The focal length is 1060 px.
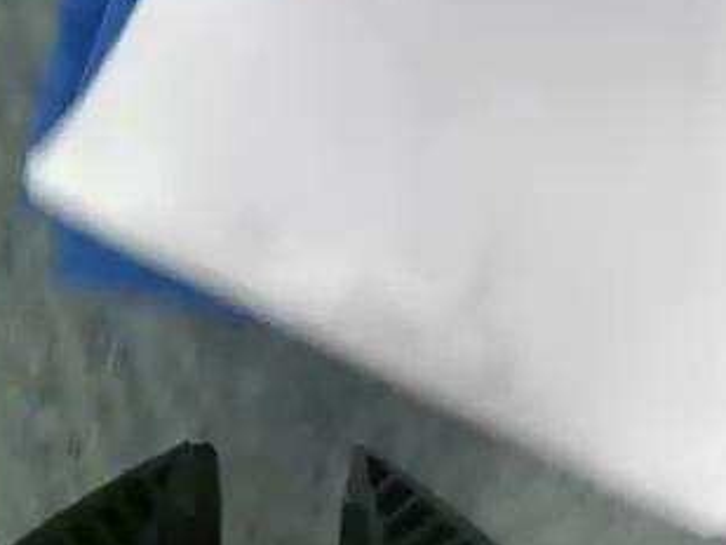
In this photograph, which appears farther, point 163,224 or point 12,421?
point 12,421

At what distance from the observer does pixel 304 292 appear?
0.547ft

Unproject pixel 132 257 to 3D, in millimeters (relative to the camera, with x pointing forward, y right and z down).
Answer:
(195, -43, -3)

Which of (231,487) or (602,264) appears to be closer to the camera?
(602,264)

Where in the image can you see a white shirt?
(553,95)

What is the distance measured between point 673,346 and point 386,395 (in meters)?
0.082

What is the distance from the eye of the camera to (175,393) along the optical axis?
23.7 centimetres

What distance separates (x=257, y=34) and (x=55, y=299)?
0.098 m

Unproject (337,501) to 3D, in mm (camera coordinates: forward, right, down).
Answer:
(249, -6, 54)

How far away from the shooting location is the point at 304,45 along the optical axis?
157 mm

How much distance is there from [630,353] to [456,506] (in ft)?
0.297

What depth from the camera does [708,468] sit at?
0.597ft

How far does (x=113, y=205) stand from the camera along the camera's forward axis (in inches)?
6.40

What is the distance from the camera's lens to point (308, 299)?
6.60 inches

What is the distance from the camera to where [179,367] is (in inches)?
9.27

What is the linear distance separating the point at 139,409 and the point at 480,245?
104 mm

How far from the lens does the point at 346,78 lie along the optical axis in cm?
15.8

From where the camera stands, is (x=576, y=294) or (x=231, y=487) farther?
(x=231, y=487)
